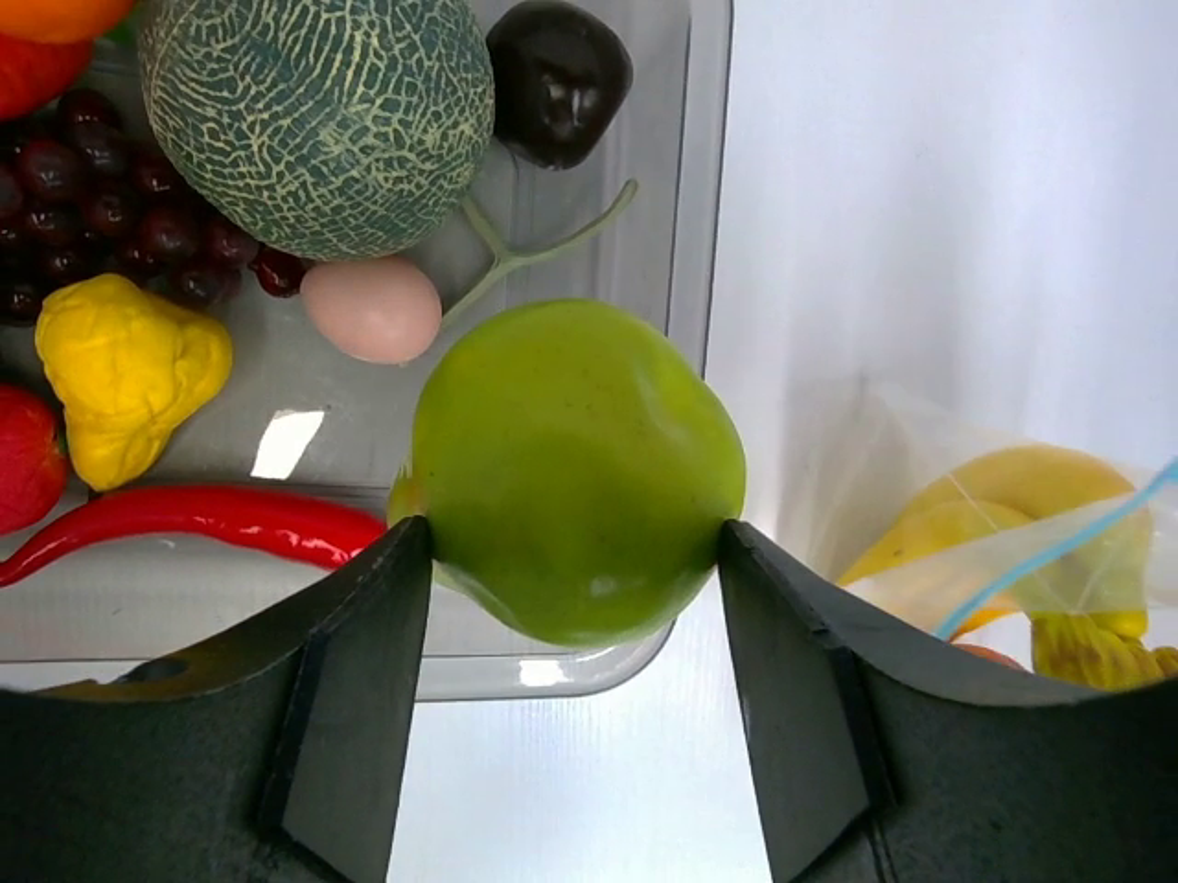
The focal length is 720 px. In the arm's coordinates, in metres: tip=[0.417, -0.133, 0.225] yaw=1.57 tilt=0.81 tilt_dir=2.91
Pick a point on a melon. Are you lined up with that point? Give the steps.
Melon: at (328, 120)
Spot straight below the gripper: (582, 541)
Offset right in the picture ≈ -0.059 m
Offset up in the picture ≈ 0.111 m
Picture right, in the arm's axes = (cos(yaw), sin(yaw)) = (cos(1.57), sin(1.57)) = (0.001, 1.000)
Picture up, in the arm's axes = (-sin(yaw), cos(yaw)) = (-1.000, 0.001)
Move = offset right * picture right + offset up * picture up = -0.059 * (0.001, 1.000) + 0.111 * (-1.000, 0.001) = (-0.111, -0.059) m
Goal = tip + move = (0.417, -0.133) + (-0.111, -0.059) = (0.306, -0.192) m
Length of the move = sqrt((-0.111)^2 + (-0.059)^2) = 0.126 m
Lined up (within 0.02 m)? 0.126 >= 0.02, so no
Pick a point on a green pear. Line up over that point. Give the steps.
Green pear: at (575, 470)
Spot straight below the gripper: (582, 541)
Offset right in the picture ≈ -0.004 m
Offset up in the picture ≈ 0.017 m
Picture right, in the arm's axes = (cos(yaw), sin(yaw)) = (cos(1.57), sin(1.57)) = (0.001, 1.000)
Picture up, in the arm's axes = (-sin(yaw), cos(yaw)) = (-1.000, 0.001)
Move = offset right * picture right + offset up * picture up = -0.004 * (0.001, 1.000) + 0.017 * (-1.000, 0.001) = (-0.017, -0.004) m
Goal = tip + move = (0.417, -0.133) + (-0.017, -0.004) = (0.400, -0.137) m
Length of the move = sqrt((-0.017)^2 + (-0.004)^2) = 0.017 m
Lined up before the move (within 0.02 m)? 0.017 < 0.02, so yes
